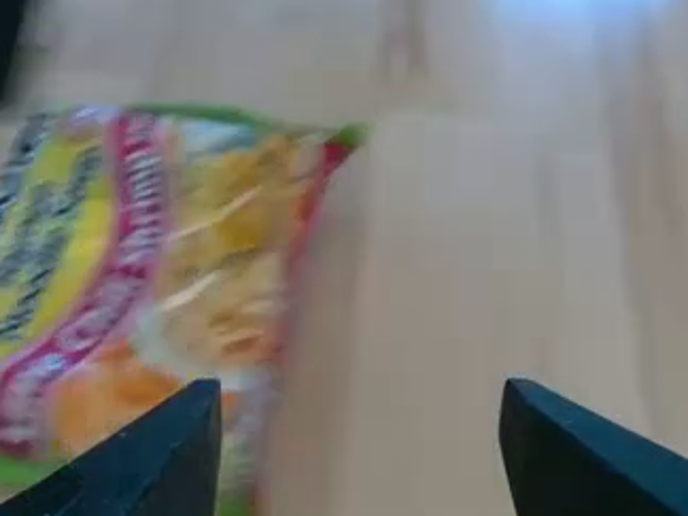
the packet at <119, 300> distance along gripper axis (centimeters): 8
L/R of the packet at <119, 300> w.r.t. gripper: left
